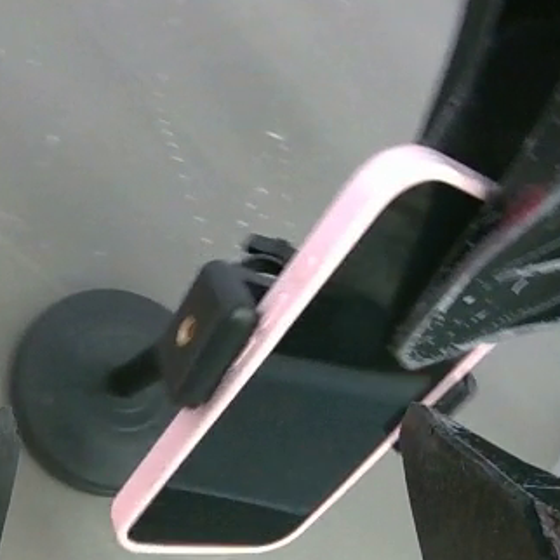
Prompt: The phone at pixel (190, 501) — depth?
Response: around 0.205 m

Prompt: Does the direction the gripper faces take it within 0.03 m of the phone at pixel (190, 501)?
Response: no

